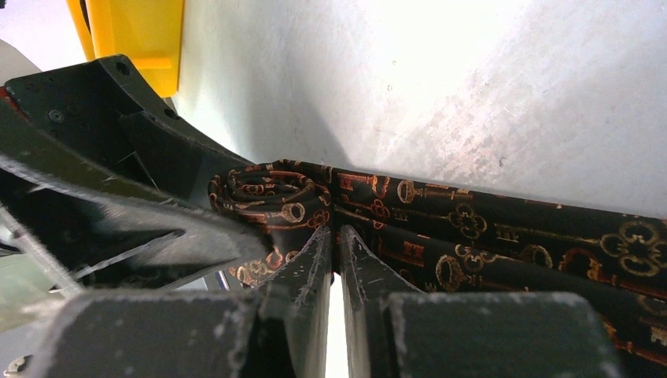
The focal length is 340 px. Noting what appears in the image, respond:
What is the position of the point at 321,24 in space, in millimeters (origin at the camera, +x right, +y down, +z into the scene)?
(-6, -67, 138)

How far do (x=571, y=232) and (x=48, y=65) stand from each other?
74.8 cm

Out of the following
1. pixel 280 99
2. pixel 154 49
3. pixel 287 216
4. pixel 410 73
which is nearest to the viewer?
pixel 410 73

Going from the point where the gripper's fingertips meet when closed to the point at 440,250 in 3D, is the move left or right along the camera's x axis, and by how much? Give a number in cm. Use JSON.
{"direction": "right", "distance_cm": 3.3}

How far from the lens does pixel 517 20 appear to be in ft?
0.265

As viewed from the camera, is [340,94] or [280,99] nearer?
[340,94]

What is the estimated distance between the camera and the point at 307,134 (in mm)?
165

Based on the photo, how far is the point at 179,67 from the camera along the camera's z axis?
30.0cm

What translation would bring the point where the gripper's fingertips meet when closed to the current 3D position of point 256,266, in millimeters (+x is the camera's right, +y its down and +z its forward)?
(-36, 17, 6)

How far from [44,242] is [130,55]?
0.182 meters

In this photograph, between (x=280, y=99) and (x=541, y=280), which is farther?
(x=280, y=99)

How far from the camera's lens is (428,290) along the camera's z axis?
0.076 metres

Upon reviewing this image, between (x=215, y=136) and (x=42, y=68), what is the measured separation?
0.510 m

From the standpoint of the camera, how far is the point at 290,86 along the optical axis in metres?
0.166

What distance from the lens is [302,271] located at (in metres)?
0.094

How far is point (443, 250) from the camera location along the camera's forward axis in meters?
0.103

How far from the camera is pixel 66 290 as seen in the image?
0.142 m

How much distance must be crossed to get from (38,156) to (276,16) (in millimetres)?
114

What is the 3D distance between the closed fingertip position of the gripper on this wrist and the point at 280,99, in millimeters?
76

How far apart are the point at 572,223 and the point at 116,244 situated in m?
0.165

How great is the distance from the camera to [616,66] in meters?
0.069

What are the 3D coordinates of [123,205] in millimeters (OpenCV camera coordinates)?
(-83, 6, 131)

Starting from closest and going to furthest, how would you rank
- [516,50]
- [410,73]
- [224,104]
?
[516,50]
[410,73]
[224,104]

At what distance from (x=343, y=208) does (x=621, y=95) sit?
0.098 metres

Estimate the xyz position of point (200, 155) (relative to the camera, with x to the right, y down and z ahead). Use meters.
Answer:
(-0.072, -0.018, 0.180)

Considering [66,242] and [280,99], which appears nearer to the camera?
[66,242]

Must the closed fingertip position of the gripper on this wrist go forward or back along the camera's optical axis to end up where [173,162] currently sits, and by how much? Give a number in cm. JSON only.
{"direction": "forward", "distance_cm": 3.6}
